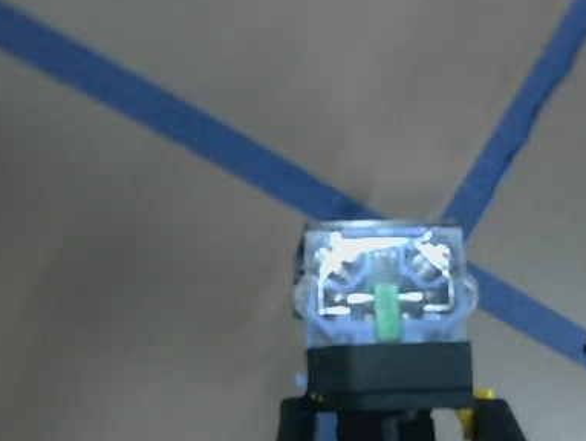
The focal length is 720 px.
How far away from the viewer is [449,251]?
0.14 m

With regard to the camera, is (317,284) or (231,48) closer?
(317,284)

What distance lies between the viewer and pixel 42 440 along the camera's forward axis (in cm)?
18.8

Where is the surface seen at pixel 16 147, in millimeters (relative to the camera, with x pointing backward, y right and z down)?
(-172, -64, -17)

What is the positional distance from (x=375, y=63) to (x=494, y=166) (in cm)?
4.1

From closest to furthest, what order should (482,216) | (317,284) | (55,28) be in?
(317,284) < (55,28) < (482,216)

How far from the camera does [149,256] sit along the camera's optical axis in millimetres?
181

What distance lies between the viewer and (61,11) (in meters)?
0.17

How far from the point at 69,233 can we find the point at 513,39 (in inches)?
4.71

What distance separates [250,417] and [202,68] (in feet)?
0.30

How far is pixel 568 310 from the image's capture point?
198mm

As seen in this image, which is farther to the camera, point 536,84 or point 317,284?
point 536,84

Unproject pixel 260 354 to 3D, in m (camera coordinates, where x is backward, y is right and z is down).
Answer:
(-0.190, -0.009, 0.036)

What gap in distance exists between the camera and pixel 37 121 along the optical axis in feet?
0.56

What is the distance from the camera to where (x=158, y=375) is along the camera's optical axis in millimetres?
188

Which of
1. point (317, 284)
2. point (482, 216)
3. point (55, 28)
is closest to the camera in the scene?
point (317, 284)

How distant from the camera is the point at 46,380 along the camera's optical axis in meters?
0.18

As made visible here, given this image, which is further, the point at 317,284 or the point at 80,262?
the point at 80,262

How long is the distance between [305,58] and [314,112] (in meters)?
0.01

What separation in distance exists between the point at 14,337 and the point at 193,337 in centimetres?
4.4

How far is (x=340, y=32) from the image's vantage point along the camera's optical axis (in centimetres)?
17.5

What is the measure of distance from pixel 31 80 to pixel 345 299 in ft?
0.29

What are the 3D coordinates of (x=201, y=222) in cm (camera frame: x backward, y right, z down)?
(-18.1, -2.3, 0.1)
